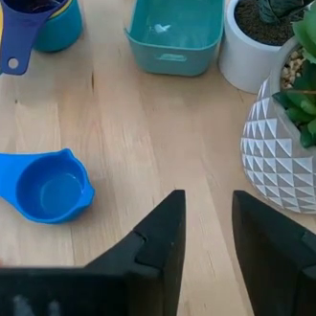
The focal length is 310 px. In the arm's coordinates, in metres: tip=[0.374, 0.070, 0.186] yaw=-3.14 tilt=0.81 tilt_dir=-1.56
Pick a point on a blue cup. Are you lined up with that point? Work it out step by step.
Blue cup: pixel (38, 185)
Where the gripper would land if lowered straight down: (196, 262)
Offset right in the image ≈ -0.152 m
Offset up in the image ≈ 0.069 m
Image right, in the arm's axes = (cos(yaw), sin(yaw)) = (cos(-3.14), sin(-3.14)) = (-1.000, -0.002)
Image up, in the arm's axes = (-sin(yaw), cos(yaw)) = (0.002, -1.000)
Move = offset right × image right + offset up × image up = -0.152 × (-1.000, -0.002) + 0.069 × (0.002, -1.000) = (0.152, -0.069) m
Goal = tip + move = (0.374, 0.070) + (0.152, -0.069) = (0.526, 0.001) m
Length of the move = √(0.152² + (-0.069)²) = 0.167 m
Lined up (within 0.02 m)? 0.167 ≥ 0.02, so no
